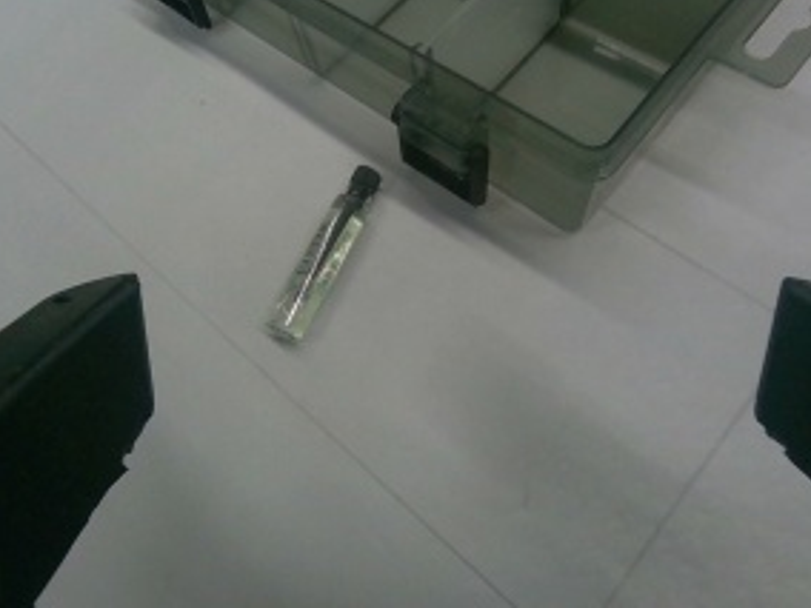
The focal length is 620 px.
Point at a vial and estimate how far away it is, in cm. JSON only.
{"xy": [321, 258], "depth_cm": 17.1}
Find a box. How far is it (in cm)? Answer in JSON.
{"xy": [472, 9], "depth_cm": 14.9}
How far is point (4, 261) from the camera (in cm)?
18.8
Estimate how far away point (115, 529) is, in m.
0.151
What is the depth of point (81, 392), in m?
0.073
